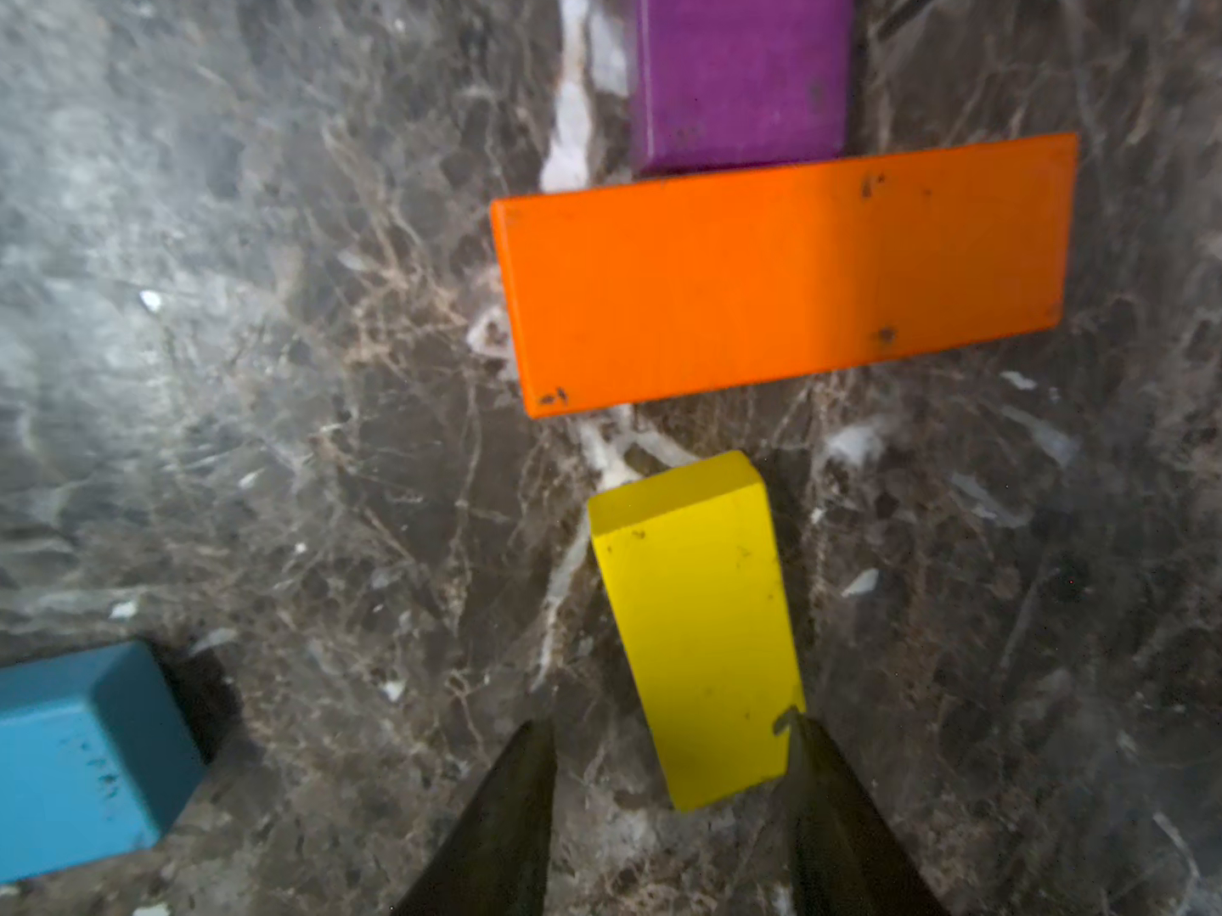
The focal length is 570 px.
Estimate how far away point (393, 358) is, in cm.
9.1
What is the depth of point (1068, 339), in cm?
11.4
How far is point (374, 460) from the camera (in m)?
0.095
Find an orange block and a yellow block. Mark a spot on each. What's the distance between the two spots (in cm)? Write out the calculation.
Orange block: at (687, 284), depth ≈ 8.2 cm
Yellow block: at (687, 557), depth ≈ 9.5 cm
Offset across the image ≈ 3.9 cm
Depth offset = 9.5 - 8.2 = 1.3 cm
Distance = sqrt(offset across the image^2 + depth offset^2) = sqrt(3.9^2 + 1.3^2) = 4.1 cm
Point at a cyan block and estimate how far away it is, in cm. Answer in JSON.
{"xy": [30, 769], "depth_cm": 8.6}
